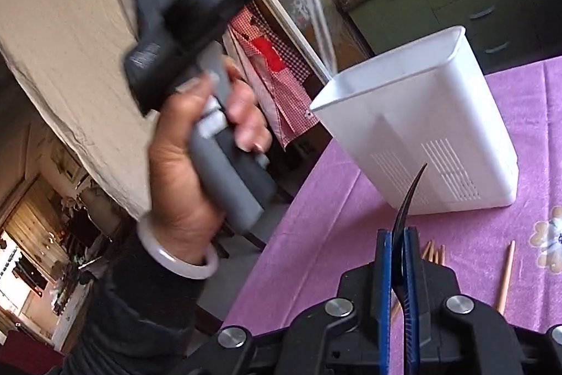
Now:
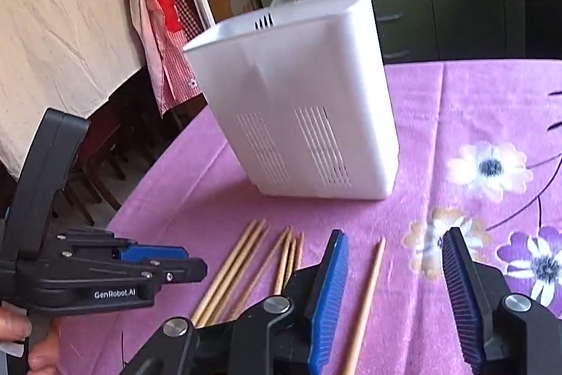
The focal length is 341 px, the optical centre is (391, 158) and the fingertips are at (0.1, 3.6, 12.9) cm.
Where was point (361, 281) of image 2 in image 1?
[497, 281]
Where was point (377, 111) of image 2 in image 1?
[492, 130]
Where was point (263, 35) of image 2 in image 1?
[383, 88]
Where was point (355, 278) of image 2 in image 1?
[492, 279]
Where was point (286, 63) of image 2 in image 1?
[408, 109]
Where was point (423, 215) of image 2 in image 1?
[545, 215]
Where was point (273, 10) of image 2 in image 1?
[384, 59]
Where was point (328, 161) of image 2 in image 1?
[457, 180]
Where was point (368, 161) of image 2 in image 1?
[491, 174]
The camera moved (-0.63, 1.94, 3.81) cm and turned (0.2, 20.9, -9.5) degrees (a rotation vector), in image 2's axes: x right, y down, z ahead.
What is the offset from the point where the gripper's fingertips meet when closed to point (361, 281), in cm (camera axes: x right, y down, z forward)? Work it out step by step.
Same point in image 1: (497, 281)
Lens distortion: too large to triangulate
Depth ≈ 22.4 cm
Right of the camera ≈ -2.0 cm
Down from the camera ≈ 8.5 cm
Offset = (right, down, depth) − fingertips = (-2.0, 8.5, 22.4) − (0.1, 3.6, 12.9) = (-2.1, 4.9, 9.5) cm
Would closing now pinch that exact spot? no
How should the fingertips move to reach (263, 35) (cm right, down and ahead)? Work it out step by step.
Same point in image 1: (383, 88)
Lens distortion: too large to triangulate
Depth ≈ 18.9 cm
Right of the camera ≈ -7.9 cm
Down from the camera ≈ -7.6 cm
Offset = (right, down, depth) − fingertips = (-7.9, -7.6, 18.9) − (0.1, 3.6, 12.9) = (-8.0, -11.2, 6.0) cm
Would closing now pinch that exact spot? no
